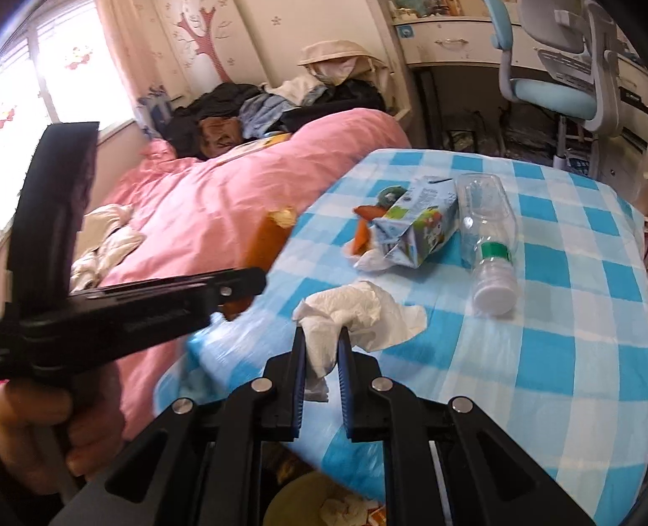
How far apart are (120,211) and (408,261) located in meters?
0.888

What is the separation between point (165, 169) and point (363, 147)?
916 millimetres

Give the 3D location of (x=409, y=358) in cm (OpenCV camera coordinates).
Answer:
(6.6, 7.3, 18.1)

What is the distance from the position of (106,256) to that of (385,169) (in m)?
0.632

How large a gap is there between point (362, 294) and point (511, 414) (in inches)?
5.52

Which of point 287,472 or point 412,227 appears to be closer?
point 412,227

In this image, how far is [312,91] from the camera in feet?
2.444

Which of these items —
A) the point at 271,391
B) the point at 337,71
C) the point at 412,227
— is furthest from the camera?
the point at 337,71

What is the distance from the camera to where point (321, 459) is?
0.467 feet

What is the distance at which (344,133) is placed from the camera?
20.96 inches

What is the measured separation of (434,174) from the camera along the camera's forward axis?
36.7 cm

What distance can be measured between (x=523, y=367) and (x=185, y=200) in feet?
2.120

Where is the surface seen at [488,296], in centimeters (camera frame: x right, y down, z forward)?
(12.3, 2.3, 16.3)

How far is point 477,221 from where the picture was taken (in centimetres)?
20.5

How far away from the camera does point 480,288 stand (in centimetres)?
16.4

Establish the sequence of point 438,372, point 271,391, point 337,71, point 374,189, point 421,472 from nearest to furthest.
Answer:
point 421,472
point 271,391
point 438,372
point 374,189
point 337,71

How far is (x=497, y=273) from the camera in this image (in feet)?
0.531

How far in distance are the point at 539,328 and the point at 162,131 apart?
161.3 cm

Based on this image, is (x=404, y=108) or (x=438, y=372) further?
(x=404, y=108)

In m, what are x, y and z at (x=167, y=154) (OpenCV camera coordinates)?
(-0.726, -0.518, 0.968)

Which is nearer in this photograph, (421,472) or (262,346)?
(421,472)

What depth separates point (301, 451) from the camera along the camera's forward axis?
0.503ft

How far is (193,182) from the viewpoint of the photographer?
24.44 inches
